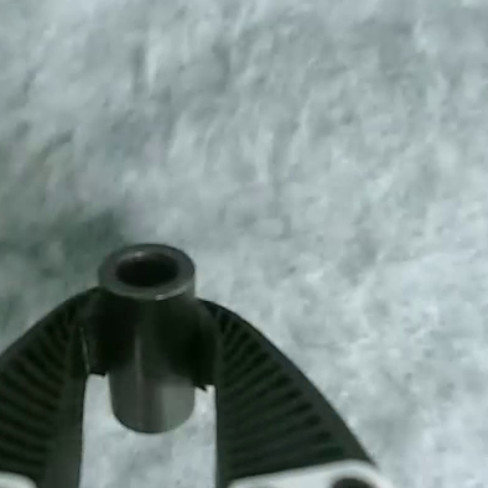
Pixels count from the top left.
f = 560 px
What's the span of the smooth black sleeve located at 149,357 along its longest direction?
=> 4.0 cm
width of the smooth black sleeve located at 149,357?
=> 2.3 cm
